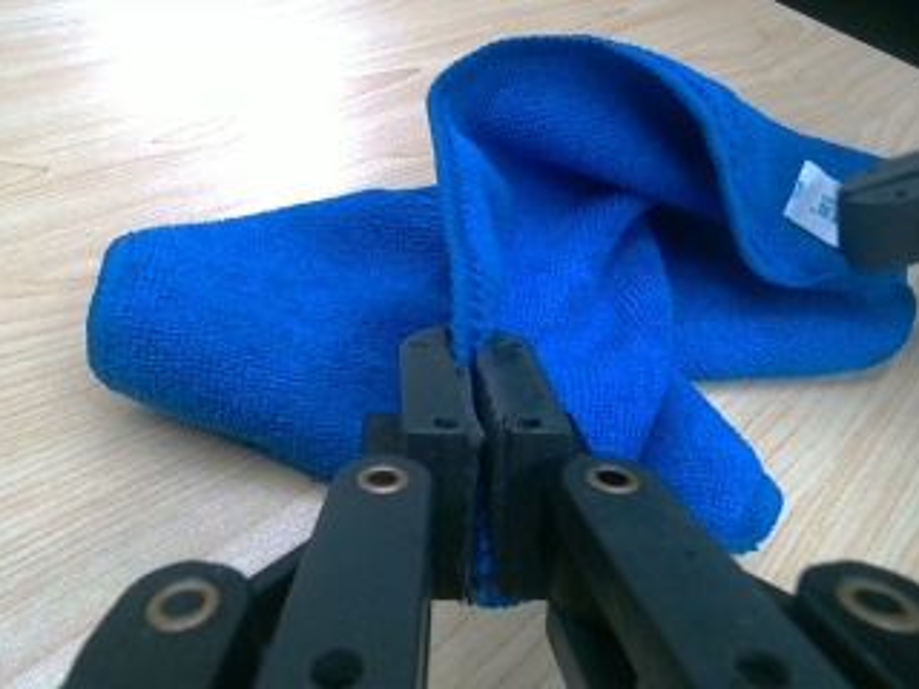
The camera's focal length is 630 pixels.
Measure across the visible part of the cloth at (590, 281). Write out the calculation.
Actual size ≈ 22.3 cm
Endpoints: (239, 218), (906, 338)
Size in the image = sqrt((906 - 239)^2 + (338 - 218)^2) = 678 px
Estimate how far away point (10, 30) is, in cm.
26.7
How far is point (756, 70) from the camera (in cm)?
35.7
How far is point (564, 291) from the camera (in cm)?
16.7
